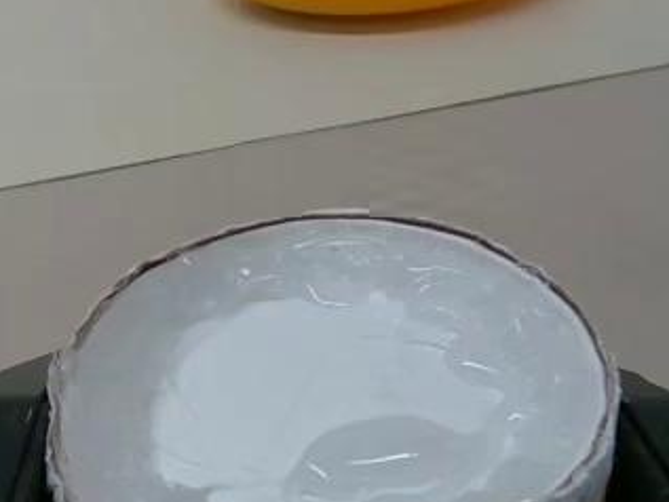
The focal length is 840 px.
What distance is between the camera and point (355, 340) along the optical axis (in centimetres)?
8.4

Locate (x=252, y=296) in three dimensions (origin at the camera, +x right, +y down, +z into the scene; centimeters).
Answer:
(-0.9, 0.5, 8.9)

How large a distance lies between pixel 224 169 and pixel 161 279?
0.749 feet

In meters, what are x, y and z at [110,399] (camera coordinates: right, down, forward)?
(-0.021, 0.014, 0.076)

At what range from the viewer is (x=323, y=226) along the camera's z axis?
95 millimetres

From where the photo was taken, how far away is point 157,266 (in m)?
0.091

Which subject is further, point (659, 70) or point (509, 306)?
point (659, 70)

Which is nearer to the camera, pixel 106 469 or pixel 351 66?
pixel 106 469

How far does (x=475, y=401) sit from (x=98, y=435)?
0.034 m

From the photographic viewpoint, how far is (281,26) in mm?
443

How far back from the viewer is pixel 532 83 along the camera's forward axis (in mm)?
361

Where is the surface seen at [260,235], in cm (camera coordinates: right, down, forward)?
(-0.8, -0.2, 9.5)

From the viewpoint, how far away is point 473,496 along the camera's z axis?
0.066 m

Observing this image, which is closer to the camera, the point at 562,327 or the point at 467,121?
the point at 562,327

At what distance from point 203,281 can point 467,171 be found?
222 millimetres

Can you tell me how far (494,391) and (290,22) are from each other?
0.395 metres

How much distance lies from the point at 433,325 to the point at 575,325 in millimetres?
13

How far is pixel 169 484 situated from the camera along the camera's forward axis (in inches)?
2.67

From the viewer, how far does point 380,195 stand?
292 mm

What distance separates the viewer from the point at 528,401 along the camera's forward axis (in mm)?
75

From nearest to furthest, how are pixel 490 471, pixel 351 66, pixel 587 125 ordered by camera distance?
pixel 490 471, pixel 587 125, pixel 351 66

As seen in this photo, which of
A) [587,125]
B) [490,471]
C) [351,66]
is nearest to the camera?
[490,471]
